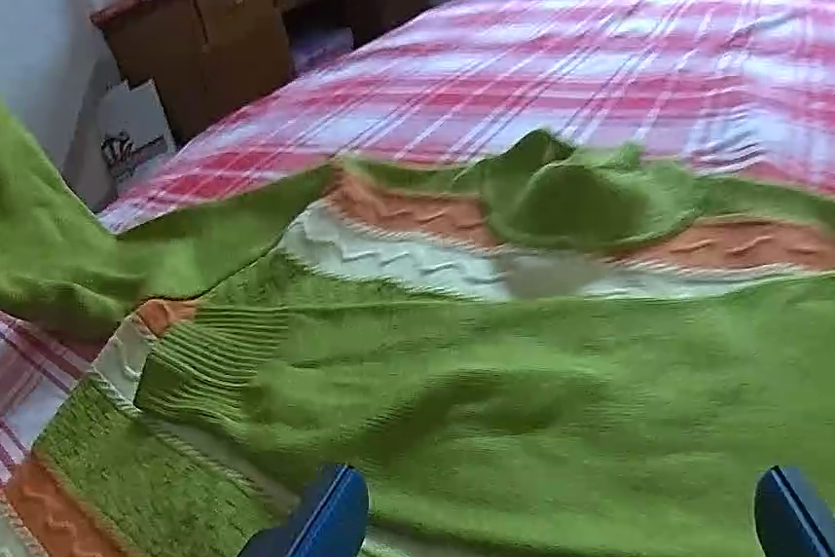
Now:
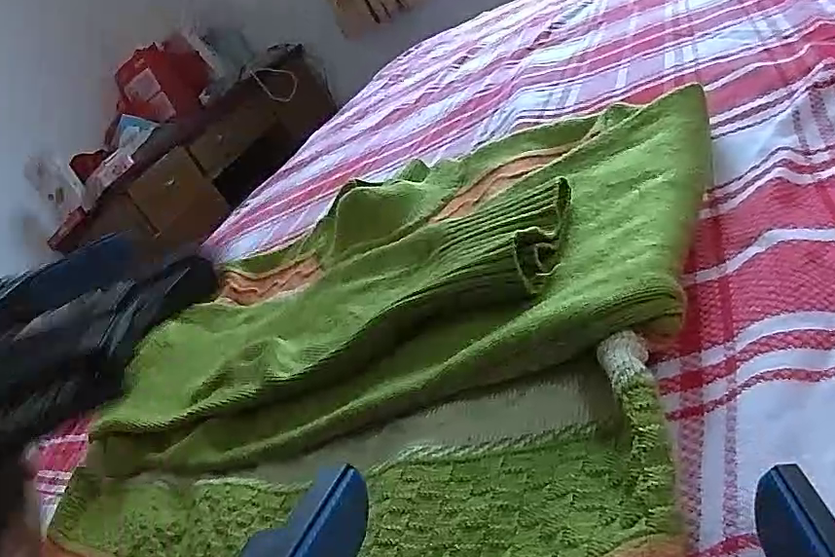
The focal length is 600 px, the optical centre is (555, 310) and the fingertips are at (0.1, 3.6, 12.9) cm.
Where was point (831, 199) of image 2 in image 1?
out of view
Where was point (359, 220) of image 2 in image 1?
[572, 203]
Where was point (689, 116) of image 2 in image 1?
out of view
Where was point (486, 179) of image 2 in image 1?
[747, 229]
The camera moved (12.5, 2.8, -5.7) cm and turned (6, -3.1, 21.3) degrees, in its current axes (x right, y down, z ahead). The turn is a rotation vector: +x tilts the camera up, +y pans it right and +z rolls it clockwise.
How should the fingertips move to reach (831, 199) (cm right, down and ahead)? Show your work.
In image 1: out of view, so can't triangulate
Depth by eye ≈ 18.2 cm
Right of the camera ≈ 9.2 cm
Down from the camera ≈ -3.7 cm
From the fingertips = (right, down, depth) - fingertips = (9.2, -3.7, 18.2) - (0.1, 3.6, 12.9) = (9.1, -7.3, 5.3) cm
Would closing now pinch that exact spot? no
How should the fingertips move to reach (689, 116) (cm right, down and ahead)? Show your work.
In image 1: out of view, so can't triangulate
Depth by eye ≈ 24.6 cm
Right of the camera ≈ 5.8 cm
Down from the camera ≈ -8.4 cm
From the fingertips = (right, down, depth) - fingertips = (5.8, -8.4, 24.6) - (0.1, 3.6, 12.9) = (5.7, -12.0, 11.7) cm
Would closing now pinch that exact spot? no
